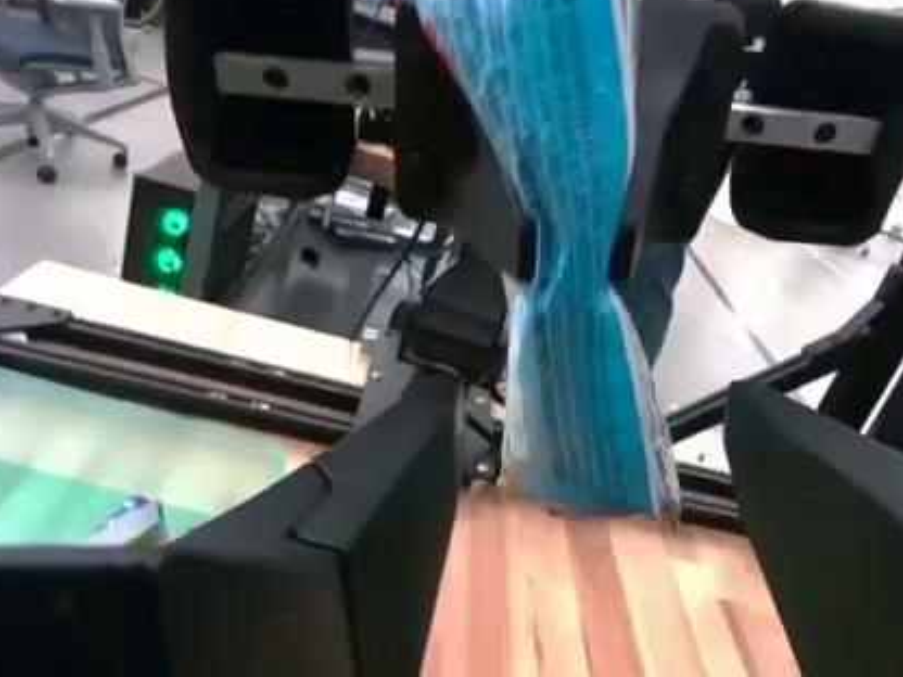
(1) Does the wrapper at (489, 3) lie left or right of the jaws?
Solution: left
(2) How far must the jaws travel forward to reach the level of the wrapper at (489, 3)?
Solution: approx. 1.1 cm
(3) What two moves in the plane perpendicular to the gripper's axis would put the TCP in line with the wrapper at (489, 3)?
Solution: left by 1.8 cm, then up by 6.0 cm
